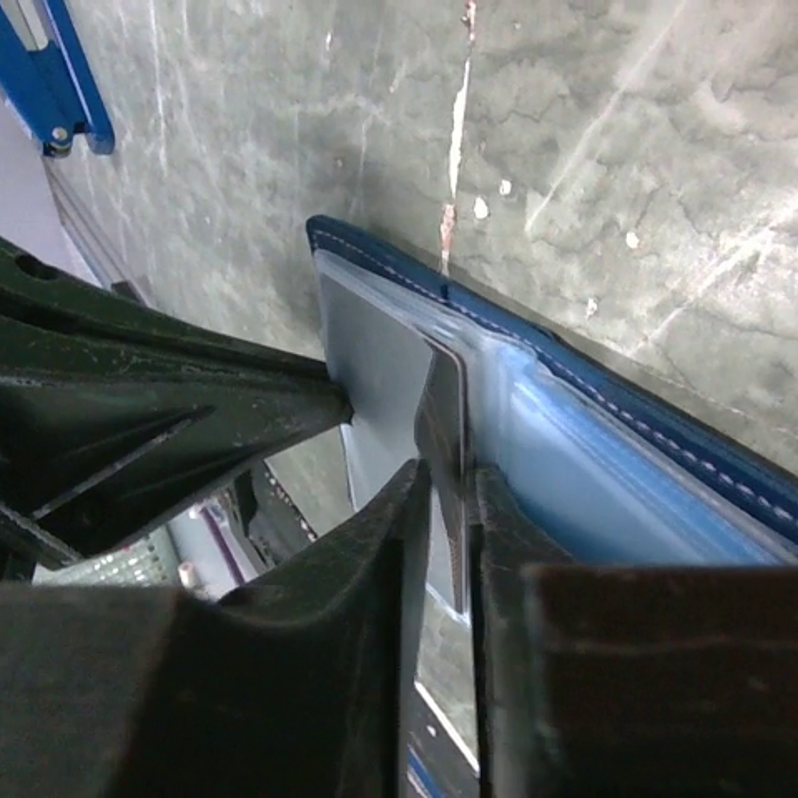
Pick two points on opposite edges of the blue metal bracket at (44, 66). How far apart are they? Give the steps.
Actual size ~ 4.3 cm
Endpoints: (3, 91), (80, 45)
Apparent size = sqrt((80 - 3)**2 + (91 - 45)**2) = 90 px
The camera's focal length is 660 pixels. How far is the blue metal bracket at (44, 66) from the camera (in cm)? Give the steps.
Distance from the camera = focal length * actual size / apparent size = 660 * 4.3 / 90 = 31.5 cm
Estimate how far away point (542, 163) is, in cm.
10.7
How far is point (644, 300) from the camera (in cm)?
10.1
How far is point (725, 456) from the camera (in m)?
0.097
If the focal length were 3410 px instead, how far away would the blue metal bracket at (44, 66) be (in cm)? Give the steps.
Distance from the camera = focal length * actual size / apparent size = 3410 * 4.3 / 90 = 162.9 cm
